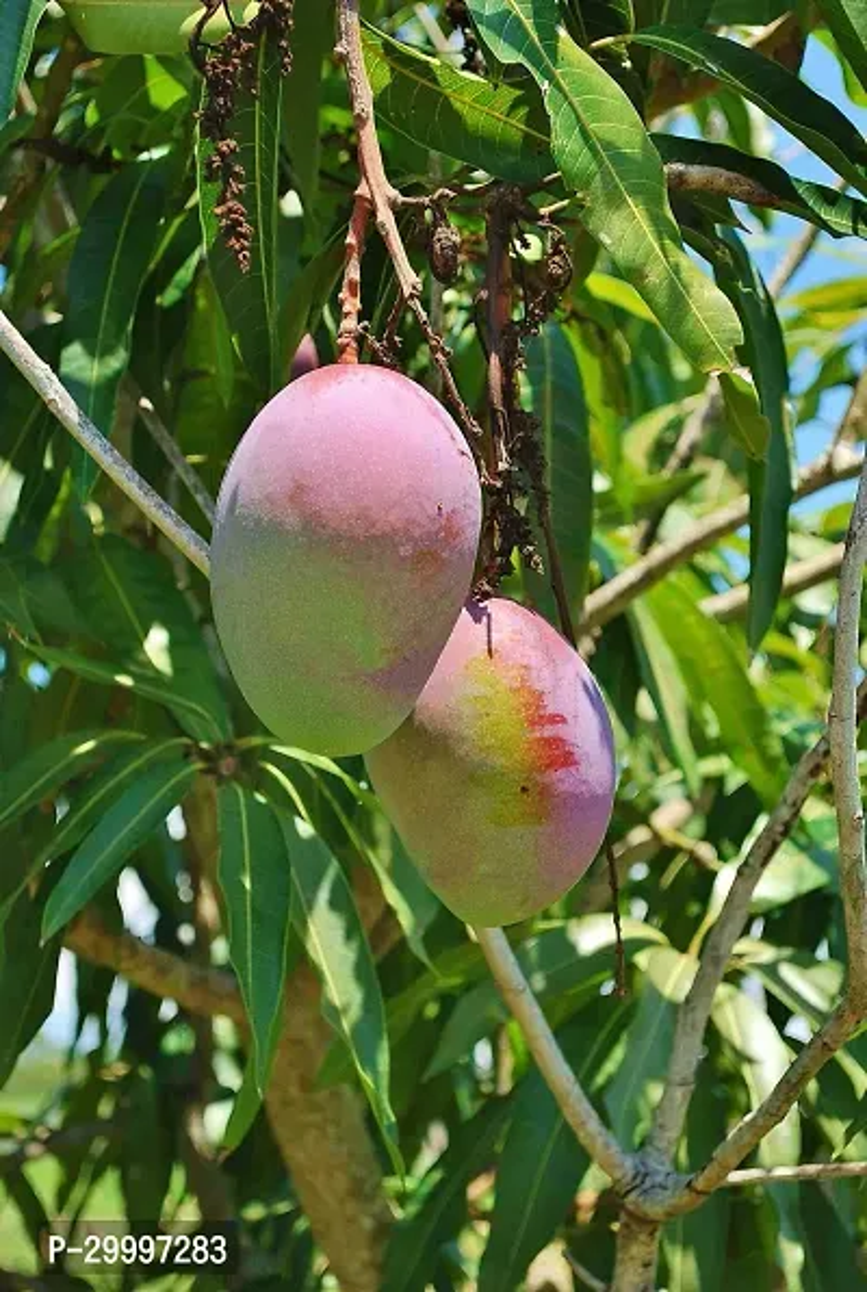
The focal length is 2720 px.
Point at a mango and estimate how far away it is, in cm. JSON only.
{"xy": [341, 556], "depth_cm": 75.8}
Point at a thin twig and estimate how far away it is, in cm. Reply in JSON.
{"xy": [553, 1061], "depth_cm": 102.0}
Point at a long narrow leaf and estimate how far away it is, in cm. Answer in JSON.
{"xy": [341, 965], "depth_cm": 111.6}
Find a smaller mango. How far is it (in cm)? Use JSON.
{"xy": [501, 766], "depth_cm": 81.4}
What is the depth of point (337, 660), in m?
0.762
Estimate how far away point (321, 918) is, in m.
1.123
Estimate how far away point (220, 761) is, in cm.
116.6
